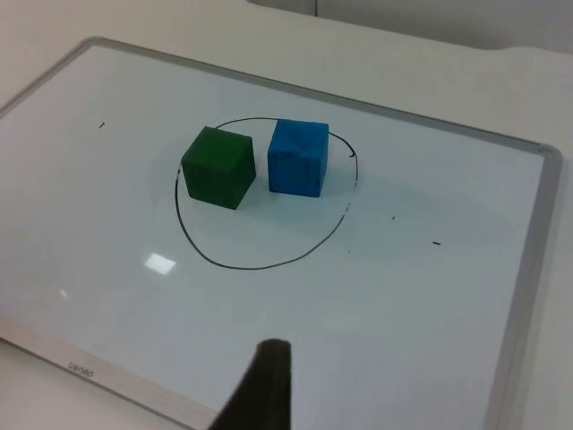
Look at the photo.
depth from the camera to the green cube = 47.3 centimetres.
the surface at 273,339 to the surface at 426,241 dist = 16.4 centimetres.
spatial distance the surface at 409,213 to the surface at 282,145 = 13.2 centimetres.
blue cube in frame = Yes.
